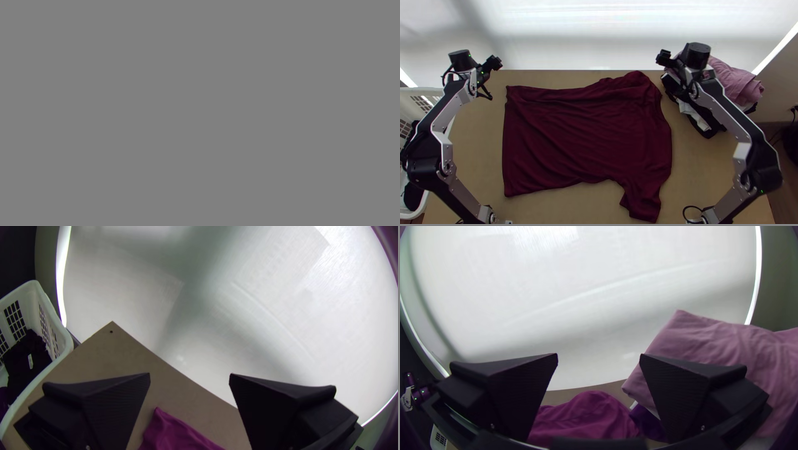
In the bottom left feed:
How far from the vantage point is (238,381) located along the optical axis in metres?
0.10

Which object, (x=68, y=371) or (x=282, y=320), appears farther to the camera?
(x=282, y=320)

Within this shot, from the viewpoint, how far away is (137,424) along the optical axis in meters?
0.20

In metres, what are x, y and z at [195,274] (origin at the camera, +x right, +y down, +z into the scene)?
(0.012, -0.124, 0.245)

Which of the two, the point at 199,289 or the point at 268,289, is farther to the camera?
the point at 199,289

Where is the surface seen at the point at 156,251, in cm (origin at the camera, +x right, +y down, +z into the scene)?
(-6.4, -17.4, 23.6)

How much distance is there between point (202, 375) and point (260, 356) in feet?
0.56

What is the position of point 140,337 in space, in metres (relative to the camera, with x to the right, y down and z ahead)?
(-0.141, -0.008, 0.396)

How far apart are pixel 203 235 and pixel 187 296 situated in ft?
0.41

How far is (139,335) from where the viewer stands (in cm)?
38.9

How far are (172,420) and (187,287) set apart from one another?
0.817 ft

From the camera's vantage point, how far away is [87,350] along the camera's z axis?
0.23m

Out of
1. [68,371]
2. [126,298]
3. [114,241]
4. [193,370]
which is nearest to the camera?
[68,371]

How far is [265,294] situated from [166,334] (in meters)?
0.24

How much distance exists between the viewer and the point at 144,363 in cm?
28.2

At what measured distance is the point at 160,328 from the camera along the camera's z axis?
35.3cm

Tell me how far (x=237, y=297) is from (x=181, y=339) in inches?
6.66

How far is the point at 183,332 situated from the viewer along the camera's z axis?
0.34 metres

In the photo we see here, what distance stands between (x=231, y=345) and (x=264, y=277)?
0.17 m

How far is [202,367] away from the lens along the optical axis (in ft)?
1.26

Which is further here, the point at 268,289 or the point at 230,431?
the point at 230,431

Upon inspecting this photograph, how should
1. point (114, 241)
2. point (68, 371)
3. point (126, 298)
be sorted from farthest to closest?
point (126, 298)
point (114, 241)
point (68, 371)

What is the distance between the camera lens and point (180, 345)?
1.196 feet
